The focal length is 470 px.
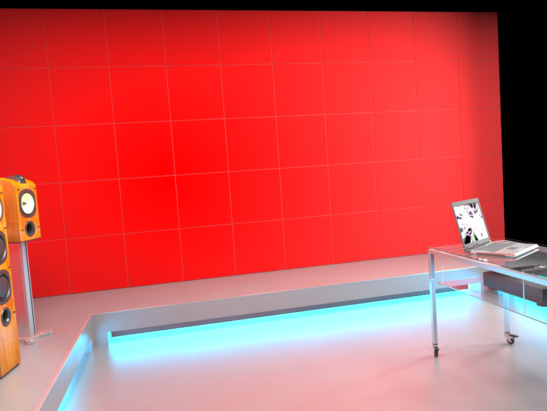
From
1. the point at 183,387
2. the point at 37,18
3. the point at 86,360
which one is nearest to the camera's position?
the point at 183,387

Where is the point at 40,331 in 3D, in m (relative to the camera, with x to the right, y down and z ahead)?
(-1.54, 0.83, 3.13)

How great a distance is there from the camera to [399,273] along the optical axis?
418cm

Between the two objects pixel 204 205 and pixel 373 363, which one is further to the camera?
pixel 204 205

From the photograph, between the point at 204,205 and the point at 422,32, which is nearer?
the point at 204,205

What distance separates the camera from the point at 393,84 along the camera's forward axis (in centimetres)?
483

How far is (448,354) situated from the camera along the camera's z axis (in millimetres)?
2991

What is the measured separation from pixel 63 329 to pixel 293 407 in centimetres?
172

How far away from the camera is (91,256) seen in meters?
4.27

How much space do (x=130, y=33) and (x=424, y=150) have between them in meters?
3.10

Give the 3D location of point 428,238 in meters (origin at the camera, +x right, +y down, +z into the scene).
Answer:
(1.64, 0.35, 5.01)

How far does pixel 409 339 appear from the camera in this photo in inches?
129

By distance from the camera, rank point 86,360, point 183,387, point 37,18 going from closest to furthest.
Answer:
point 183,387 < point 86,360 < point 37,18

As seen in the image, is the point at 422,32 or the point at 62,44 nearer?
the point at 62,44

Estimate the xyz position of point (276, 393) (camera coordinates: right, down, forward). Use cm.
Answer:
(2, 104, 261)

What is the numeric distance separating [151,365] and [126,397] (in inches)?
17.8

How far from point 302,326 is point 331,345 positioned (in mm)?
465

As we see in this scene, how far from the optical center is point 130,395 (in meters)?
2.71

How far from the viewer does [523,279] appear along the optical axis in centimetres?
216

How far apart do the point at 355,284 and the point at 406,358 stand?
1.08 m

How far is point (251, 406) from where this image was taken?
2.48 m

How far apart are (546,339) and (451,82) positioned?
9.36 ft

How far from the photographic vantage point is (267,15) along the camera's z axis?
4.51m
